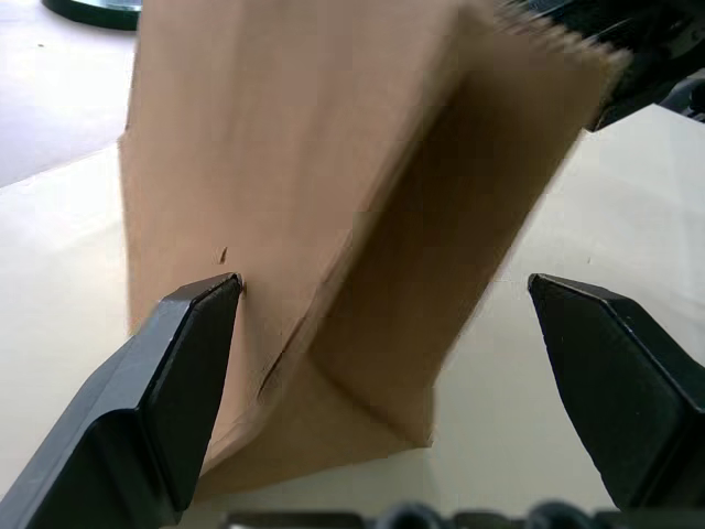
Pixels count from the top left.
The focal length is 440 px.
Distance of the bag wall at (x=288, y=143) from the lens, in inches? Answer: 3.6 inches.
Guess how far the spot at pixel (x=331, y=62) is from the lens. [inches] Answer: 3.2 inches.
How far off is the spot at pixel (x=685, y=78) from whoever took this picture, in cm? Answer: 12.0 centimetres.
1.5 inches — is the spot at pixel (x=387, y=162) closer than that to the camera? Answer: No.
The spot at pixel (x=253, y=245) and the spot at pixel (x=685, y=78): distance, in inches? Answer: 5.0 inches.
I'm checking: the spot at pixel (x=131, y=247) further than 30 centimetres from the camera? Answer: No.
